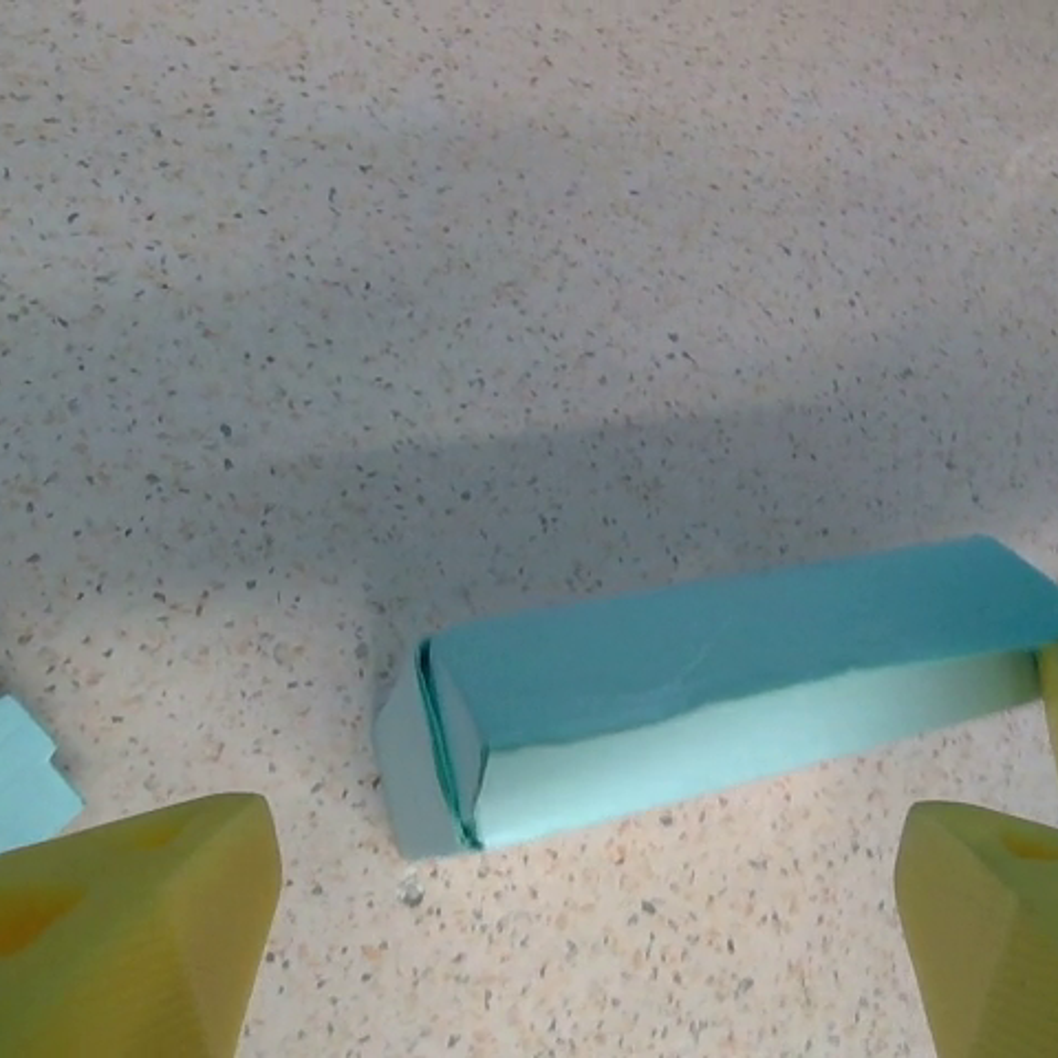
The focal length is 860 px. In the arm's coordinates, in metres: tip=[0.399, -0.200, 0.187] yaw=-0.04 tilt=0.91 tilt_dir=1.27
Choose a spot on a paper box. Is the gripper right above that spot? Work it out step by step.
Paper box: at (730, 662)
Where the gripper would land: (464, 859)
Offset right in the picture: about 0.049 m
Offset up in the picture: about 0.038 m
Picture right, in the arm's axes = (cos(yaw), sin(yaw)) = (cos(-0.04), sin(-0.04)) = (0.999, -0.040)
Picture up, in the arm's axes = (-sin(yaw), cos(yaw)) = (0.040, 0.999)
Move = offset right * picture right + offset up * picture up = 0.049 * (0.999, -0.040) + 0.038 * (0.040, 0.999) = (0.050, 0.036) m
New position = tip + move = (0.399, -0.200) + (0.050, 0.036) = (0.449, -0.164) m
Distance to move = sqrt(0.050^2 + 0.036^2) = 0.062 m
Lined up (within 0.02 m)? 0.062 >= 0.02, so no
